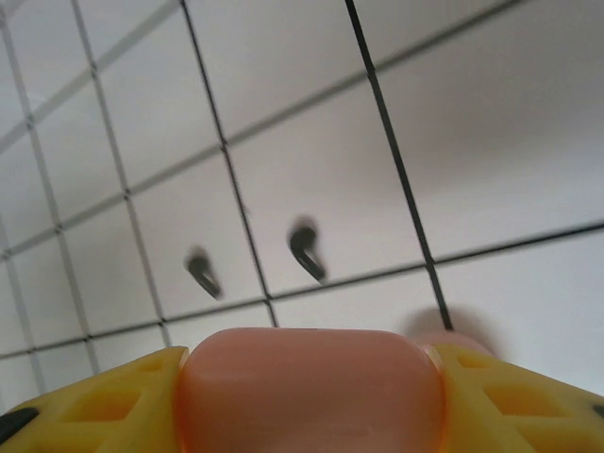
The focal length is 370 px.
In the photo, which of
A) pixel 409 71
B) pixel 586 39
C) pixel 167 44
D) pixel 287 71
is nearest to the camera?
pixel 586 39

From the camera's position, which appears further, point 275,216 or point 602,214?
point 275,216

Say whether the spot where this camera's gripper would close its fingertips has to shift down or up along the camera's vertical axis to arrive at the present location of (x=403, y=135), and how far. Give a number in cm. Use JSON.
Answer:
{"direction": "up", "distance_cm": 8.1}

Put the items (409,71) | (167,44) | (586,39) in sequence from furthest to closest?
(167,44) → (409,71) → (586,39)

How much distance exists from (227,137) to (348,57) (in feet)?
0.28

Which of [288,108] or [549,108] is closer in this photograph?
[549,108]

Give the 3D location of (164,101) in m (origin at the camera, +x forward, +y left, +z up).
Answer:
(0.254, 0.094, 0.088)

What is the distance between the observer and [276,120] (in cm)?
21.4

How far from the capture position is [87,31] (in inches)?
11.16

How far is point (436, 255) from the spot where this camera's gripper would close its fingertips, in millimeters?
111

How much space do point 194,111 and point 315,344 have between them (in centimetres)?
20.2

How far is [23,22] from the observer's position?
32.1 centimetres

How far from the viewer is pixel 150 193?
0.884ft

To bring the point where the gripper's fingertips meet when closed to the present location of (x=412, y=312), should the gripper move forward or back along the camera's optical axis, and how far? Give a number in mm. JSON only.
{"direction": "forward", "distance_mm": 96}

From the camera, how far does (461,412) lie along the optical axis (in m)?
0.07

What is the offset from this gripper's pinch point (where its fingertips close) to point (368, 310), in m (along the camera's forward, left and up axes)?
(0.107, -0.034, -0.009)

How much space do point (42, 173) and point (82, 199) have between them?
2.39 inches

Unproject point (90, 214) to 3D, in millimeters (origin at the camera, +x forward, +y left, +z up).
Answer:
(306, 175, 13)

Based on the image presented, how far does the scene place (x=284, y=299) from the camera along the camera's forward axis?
22.4 centimetres

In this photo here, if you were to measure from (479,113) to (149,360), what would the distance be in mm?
163

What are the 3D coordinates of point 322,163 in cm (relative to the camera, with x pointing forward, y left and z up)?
(20.4, -1.1, 3.6)

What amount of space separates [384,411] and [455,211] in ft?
0.40

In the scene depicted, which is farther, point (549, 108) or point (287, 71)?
point (287, 71)

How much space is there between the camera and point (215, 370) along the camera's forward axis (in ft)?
0.27

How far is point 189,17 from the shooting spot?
23.7 cm

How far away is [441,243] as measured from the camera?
0.588ft

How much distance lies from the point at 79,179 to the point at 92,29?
0.12m
